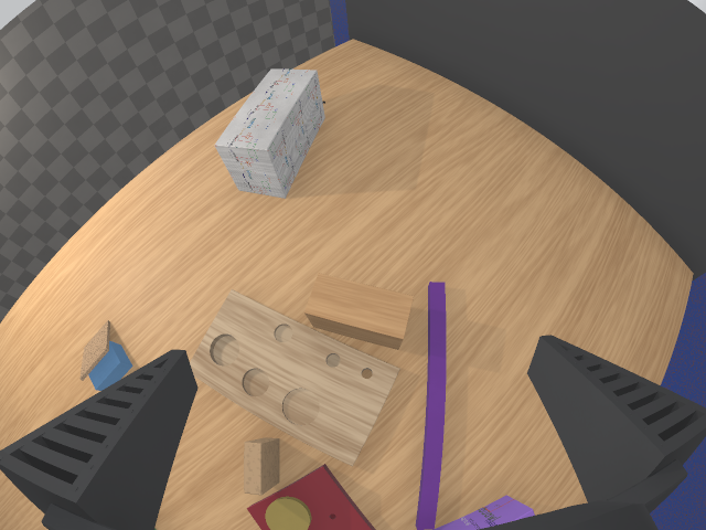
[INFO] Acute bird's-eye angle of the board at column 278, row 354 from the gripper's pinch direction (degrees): 28 deg
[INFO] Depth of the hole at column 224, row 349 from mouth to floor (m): 0.009m
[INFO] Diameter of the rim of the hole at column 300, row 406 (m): 0.037m
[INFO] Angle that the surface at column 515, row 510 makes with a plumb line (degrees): 0 deg
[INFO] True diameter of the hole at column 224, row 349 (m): 0.035m
